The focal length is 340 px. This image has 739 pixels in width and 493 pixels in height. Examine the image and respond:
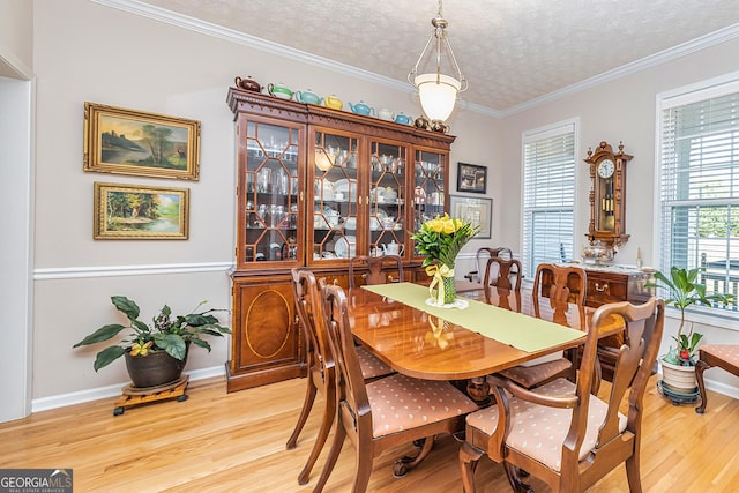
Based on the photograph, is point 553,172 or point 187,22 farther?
point 553,172

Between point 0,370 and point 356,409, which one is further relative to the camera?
point 0,370

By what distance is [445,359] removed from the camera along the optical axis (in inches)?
51.6

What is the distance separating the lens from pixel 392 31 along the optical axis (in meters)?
2.83

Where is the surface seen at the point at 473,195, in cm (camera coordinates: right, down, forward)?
(136, -66, 449)

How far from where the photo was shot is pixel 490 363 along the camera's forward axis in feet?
4.17

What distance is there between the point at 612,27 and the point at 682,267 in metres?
2.13

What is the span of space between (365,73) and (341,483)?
138 inches

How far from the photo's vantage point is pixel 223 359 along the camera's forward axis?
117 inches

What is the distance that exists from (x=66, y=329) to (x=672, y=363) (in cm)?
450

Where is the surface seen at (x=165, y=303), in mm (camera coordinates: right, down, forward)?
(-1621, 450, 2744)

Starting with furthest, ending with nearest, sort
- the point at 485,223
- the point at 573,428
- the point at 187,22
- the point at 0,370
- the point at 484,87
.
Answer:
the point at 485,223
the point at 484,87
the point at 187,22
the point at 0,370
the point at 573,428

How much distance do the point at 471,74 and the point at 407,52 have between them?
0.81 metres

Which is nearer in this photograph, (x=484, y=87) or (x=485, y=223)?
(x=484, y=87)

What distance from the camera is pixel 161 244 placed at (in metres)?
2.71

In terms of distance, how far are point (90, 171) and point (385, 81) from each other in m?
2.79

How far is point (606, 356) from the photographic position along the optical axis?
306 centimetres

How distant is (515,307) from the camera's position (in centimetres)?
210

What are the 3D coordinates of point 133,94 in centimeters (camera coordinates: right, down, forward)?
(-177, -114, 259)

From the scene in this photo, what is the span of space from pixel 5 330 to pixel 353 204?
8.43ft

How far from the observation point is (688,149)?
9.89ft

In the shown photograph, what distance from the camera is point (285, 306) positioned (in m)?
2.84

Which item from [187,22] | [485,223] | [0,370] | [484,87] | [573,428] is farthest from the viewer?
[485,223]
